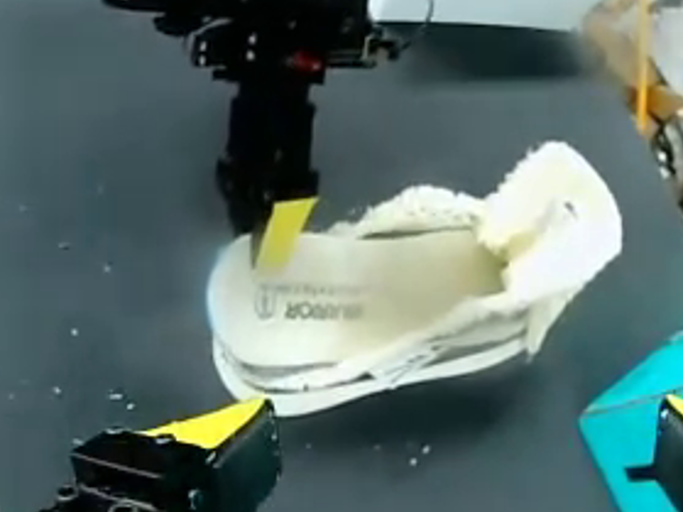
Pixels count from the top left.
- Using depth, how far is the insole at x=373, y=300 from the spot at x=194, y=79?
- Looks like 222 mm.
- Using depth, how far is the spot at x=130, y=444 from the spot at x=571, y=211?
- Looks like 264 mm.
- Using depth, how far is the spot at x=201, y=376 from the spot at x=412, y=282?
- Looks like 135 mm.
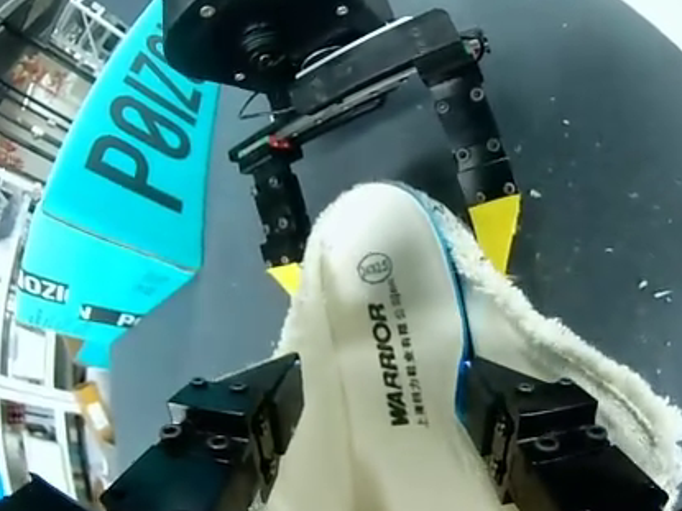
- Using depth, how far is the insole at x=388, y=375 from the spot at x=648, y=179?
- Looks like 143 mm.
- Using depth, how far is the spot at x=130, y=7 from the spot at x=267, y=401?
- Looks like 1955 mm.
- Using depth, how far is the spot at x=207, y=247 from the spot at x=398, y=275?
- Looks like 220 mm.
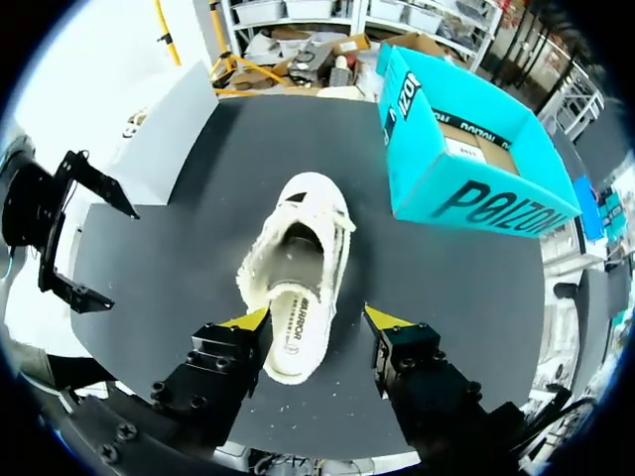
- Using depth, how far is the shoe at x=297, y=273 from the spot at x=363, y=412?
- Looks like 223 mm.
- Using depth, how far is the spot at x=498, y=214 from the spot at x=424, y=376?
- Looks like 297 mm.
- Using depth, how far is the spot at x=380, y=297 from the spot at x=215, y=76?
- Looks like 2277 mm.
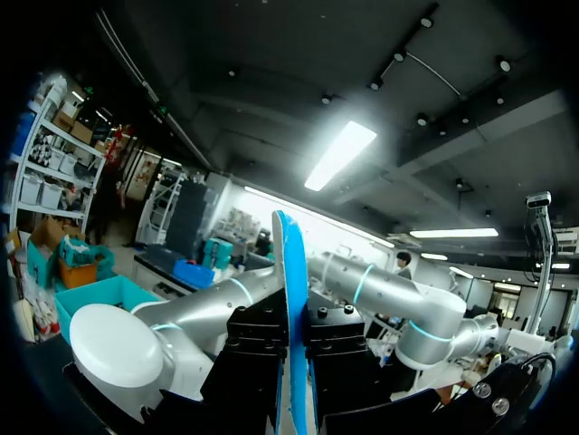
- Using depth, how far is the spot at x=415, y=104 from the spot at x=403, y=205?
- Looks like 2423 mm.
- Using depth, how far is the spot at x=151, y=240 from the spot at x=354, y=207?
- Looks like 4537 mm.
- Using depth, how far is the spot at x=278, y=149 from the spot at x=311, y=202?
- Looks like 1556 mm.
